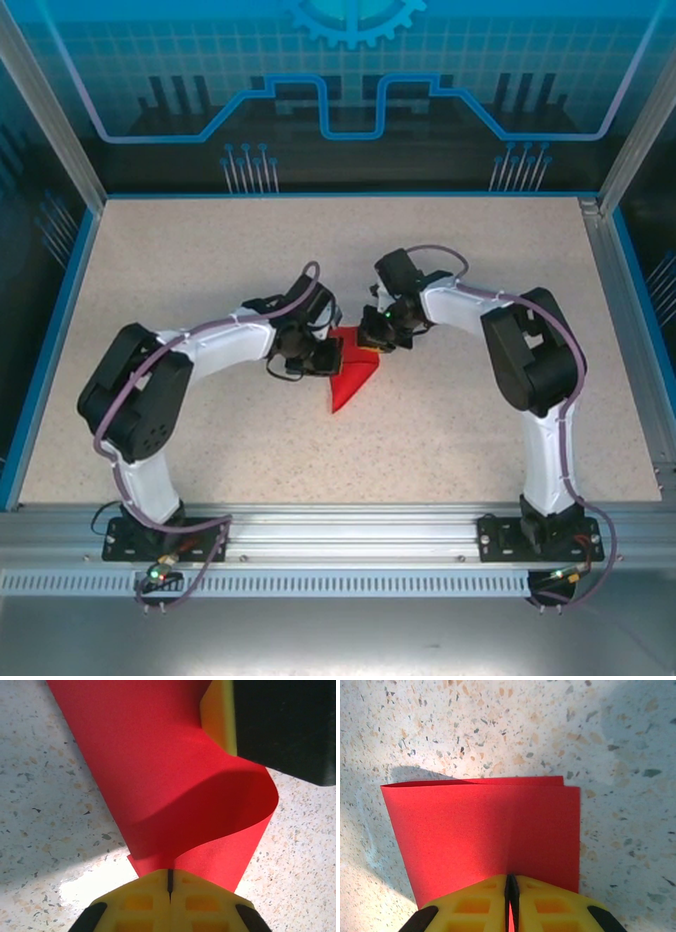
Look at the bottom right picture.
For this image, determine the depth of the folded sheet located at (481, 832).
3.5 inches
Relative to the claw's center line in the wrist camera, how far up or down is the folded sheet located at (481, 832)?
Up: 0.9 inches
Is the folded sheet located at (481, 832) left or right of the gripper, and by how much?
Left: 0.5 inches
